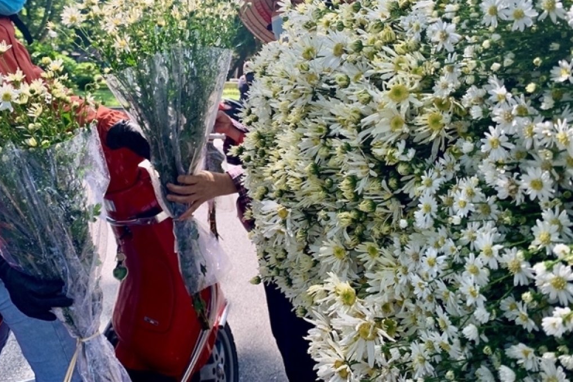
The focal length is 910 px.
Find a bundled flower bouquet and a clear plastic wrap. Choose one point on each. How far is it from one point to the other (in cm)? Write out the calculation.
Bundled flower bouquet: pixel (167, 86), depth ≈ 177.8 cm
Clear plastic wrap: pixel (179, 138), depth ≈ 182.3 cm
Gap in the image plane ≈ 10.3 cm
Depth gap = 182.3 - 177.8 = 4.5 cm
Straight-line distance = √(gap in the image plane² + depth gap²) = √(10.3² + 4.5²) = 11.2 cm
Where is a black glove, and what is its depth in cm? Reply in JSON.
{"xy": [30, 290], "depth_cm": 166.9}
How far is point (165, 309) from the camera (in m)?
2.049
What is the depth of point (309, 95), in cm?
154.4
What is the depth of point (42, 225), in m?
1.643
